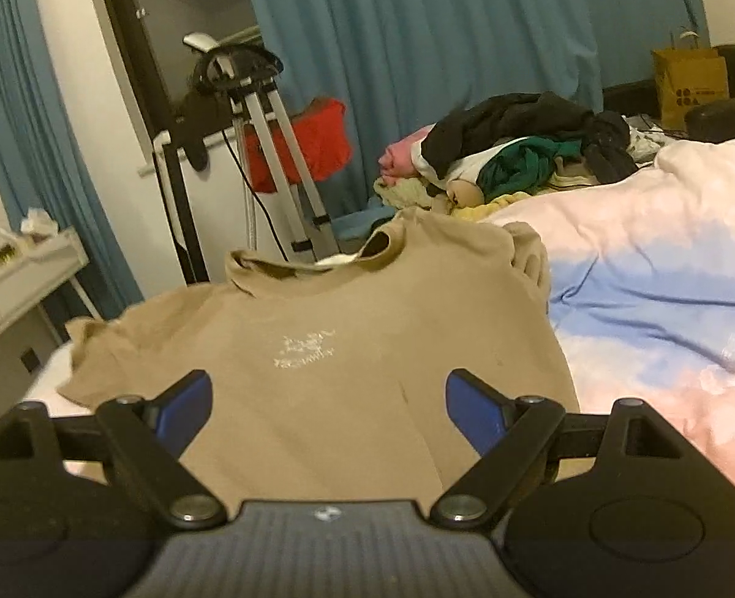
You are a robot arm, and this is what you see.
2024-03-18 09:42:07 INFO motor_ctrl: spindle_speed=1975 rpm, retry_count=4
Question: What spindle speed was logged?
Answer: The logged spindle speed was 1975 rpm.

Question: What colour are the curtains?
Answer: Blue

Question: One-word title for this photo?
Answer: Laundry

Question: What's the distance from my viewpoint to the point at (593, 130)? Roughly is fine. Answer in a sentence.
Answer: The depth is 105 cm.

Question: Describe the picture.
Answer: A robot gripper faces a shirt laid out on a bed, with a pile of clothes and curtains behind it.

